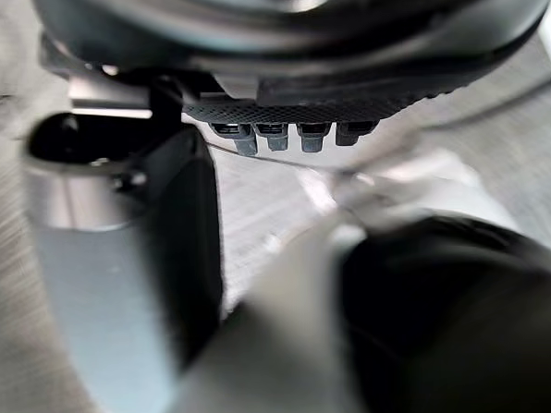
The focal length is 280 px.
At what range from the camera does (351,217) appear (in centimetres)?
15.9

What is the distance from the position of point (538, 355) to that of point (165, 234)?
8.5 cm

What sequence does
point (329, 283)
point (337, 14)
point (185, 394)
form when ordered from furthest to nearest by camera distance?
1. point (329, 283)
2. point (185, 394)
3. point (337, 14)

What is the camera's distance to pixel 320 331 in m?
0.07

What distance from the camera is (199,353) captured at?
2.57 inches

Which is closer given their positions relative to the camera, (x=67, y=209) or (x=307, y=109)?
(x=67, y=209)

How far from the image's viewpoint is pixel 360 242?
123 millimetres

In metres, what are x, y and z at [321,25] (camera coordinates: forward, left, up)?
(0.043, -0.007, 0.028)

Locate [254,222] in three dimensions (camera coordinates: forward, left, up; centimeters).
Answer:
(73.2, 5.2, -4.1)

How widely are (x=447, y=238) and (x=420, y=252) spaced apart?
0.060 ft

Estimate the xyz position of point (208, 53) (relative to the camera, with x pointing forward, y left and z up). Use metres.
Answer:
(0.047, 0.011, 0.026)

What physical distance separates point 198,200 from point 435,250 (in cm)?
9.4

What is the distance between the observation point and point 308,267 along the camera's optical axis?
101mm

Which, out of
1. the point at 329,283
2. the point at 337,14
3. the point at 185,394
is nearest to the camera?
the point at 337,14

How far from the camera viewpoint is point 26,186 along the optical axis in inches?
1.82

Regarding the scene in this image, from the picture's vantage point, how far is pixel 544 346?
0.06 metres

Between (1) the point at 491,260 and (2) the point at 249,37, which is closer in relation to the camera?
(2) the point at 249,37

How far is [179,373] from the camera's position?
0.210ft

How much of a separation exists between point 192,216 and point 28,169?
0.03 metres

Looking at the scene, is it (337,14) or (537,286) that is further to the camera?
(537,286)

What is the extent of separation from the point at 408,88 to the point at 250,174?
2.182 ft

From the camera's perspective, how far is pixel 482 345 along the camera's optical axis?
0.217 ft
